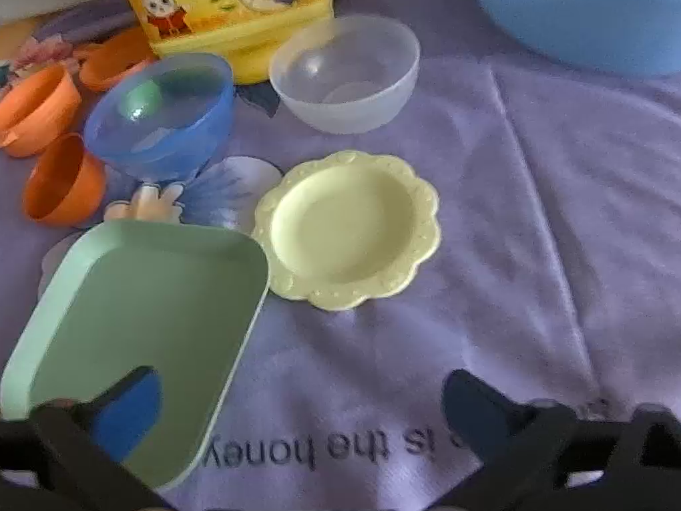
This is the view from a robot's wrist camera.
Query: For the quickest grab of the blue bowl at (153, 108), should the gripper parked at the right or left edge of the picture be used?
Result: Left.
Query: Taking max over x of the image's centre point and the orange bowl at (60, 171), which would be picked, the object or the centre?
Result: The centre.
